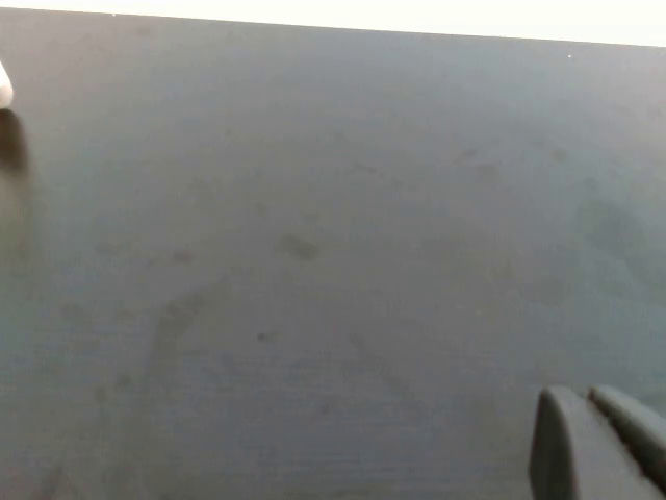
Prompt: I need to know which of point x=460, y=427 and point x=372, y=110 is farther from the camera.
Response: Point x=372, y=110 lies farther out.

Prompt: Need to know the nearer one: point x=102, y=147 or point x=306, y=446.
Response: Point x=306, y=446, it seems.

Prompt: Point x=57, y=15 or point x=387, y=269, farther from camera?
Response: point x=57, y=15

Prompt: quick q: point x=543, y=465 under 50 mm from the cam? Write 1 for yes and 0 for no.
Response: 0

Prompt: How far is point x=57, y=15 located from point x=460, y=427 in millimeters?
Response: roughly 423 mm

